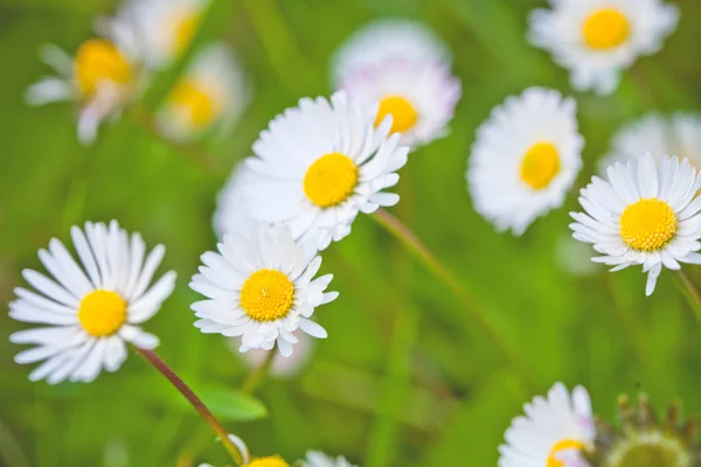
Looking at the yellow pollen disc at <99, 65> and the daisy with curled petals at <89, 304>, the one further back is the yellow pollen disc.
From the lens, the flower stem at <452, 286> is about 177 millimetres away.
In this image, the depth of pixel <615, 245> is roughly 156 millimetres.
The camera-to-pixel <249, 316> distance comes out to 161 millimetres.
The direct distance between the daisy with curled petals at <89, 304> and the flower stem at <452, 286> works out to 45 millimetres.
